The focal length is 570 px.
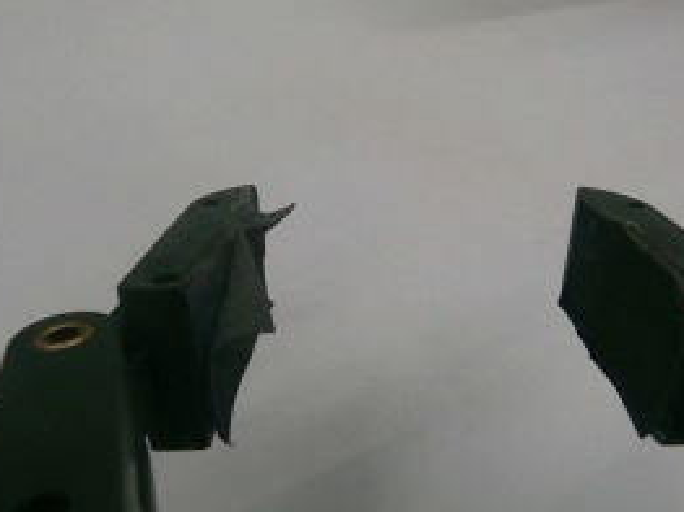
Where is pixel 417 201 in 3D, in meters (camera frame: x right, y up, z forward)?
(0.026, 0.019, 0.193)

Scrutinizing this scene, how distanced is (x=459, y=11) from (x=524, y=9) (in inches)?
1.57

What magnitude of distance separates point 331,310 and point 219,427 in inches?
2.98

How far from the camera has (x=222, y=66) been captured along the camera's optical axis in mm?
240

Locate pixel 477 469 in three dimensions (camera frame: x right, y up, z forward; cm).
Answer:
(3.2, -5.1, 13.1)

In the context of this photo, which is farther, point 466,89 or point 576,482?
point 466,89

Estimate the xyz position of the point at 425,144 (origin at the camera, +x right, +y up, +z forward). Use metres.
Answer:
(0.032, 0.043, 0.214)

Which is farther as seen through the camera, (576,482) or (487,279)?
(487,279)

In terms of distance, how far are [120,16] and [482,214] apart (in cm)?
18.6

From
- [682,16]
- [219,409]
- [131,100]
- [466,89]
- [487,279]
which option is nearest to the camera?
[219,409]

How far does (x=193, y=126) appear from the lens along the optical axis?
21.1 cm

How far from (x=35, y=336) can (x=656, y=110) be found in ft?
0.85

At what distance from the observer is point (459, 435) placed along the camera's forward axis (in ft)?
0.45

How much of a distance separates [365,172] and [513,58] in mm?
117

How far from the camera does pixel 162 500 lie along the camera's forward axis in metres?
0.12

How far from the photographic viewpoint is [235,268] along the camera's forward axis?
96 mm

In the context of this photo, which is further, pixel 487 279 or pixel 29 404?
pixel 487 279

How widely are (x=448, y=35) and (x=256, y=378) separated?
204 mm

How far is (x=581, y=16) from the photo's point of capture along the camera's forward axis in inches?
11.86

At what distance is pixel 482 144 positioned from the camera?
0.22 meters

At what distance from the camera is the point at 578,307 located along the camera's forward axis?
0.10 metres

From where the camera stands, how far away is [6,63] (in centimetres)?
23.0

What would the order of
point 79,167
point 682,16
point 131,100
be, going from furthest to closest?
point 682,16 → point 131,100 → point 79,167
